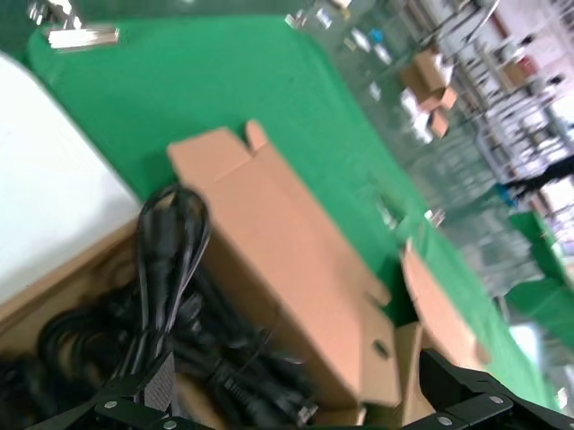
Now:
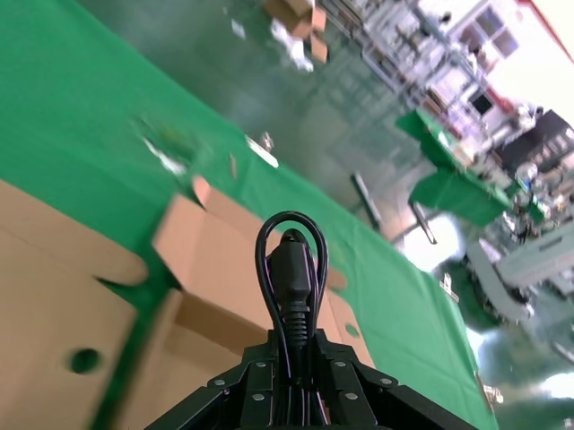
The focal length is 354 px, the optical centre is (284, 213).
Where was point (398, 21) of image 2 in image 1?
[524, 115]
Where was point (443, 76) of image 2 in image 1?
[559, 180]
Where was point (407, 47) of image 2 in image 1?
[526, 142]
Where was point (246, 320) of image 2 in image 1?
[452, 361]
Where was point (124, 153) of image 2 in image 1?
[368, 204]
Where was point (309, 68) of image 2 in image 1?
[427, 140]
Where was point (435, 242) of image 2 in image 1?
hidden
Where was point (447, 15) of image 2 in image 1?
out of view
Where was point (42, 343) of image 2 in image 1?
[361, 329]
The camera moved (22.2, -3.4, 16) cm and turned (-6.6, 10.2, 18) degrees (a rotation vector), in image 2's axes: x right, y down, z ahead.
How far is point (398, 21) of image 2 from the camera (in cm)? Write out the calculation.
In image 1: (524, 115)
Lens distortion: small
Without the rotation = (524, 115) rotated by (6.6, -10.2, -18) degrees = (406, 23)
Parallax in x = 406 − 398 = 8 px, too small to triangulate
Depth ≈ 625.0 cm
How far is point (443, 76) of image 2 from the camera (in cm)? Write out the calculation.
In image 1: (559, 180)
Lens distortion: small
Without the rotation = (559, 180) rotated by (6.6, -10.2, -18) degrees = (449, 76)
Parallax in x = 449 − 443 = 6 px, too small to triangulate
Depth ≈ 644.5 cm
